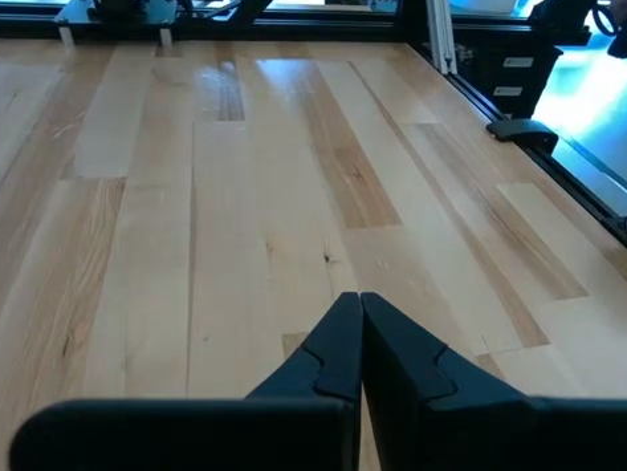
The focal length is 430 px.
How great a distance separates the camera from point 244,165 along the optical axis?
33.1 cm

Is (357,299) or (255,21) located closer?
(357,299)

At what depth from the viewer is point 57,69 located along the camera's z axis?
449mm

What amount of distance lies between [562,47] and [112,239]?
693mm

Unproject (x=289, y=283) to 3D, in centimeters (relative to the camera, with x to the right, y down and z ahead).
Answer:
(-1.3, 2.7, 24.1)

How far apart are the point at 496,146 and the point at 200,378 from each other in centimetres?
32.0

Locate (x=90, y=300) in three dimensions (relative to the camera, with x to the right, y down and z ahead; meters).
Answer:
(-0.115, 0.034, 0.223)

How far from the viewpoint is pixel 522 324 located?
0.23m

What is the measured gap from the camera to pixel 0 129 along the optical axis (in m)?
0.35

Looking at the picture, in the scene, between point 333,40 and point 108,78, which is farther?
point 333,40

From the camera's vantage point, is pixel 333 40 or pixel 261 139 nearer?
pixel 261 139

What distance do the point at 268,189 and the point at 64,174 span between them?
0.14 metres

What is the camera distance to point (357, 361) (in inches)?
2.73

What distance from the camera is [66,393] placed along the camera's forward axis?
0.18 meters

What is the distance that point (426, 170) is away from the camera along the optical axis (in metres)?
0.34

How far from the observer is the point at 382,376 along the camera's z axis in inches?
3.15

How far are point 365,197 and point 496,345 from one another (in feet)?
0.45

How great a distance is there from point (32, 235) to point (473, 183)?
304 millimetres

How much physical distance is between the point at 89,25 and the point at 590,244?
1.826 ft

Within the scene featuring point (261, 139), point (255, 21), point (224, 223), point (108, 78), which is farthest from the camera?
point (255, 21)

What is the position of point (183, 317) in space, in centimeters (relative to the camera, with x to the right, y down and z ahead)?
(-6.6, 4.2, 21.8)

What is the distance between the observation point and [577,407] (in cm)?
3.4

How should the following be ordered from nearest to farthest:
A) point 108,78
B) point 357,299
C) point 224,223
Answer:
point 357,299
point 224,223
point 108,78
